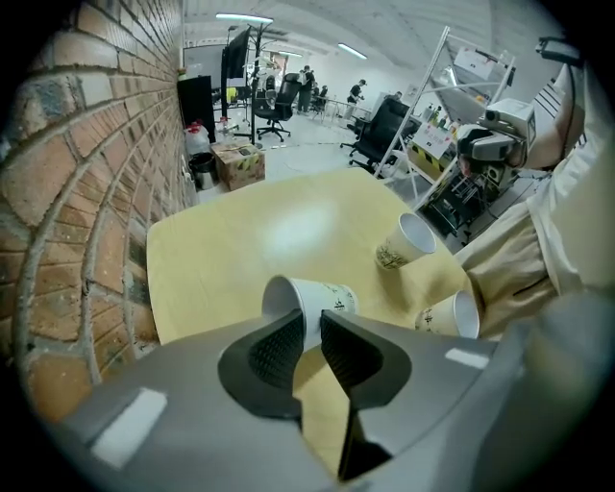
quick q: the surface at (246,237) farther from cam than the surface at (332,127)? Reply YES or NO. NO
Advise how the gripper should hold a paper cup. Gently, without crushing it.
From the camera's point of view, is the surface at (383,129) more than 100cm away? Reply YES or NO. YES
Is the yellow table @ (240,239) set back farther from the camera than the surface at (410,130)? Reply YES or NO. NO
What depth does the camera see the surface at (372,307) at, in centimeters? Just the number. 20.6
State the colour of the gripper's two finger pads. The finger pads are black.
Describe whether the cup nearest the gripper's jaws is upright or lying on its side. It is lying on its side.
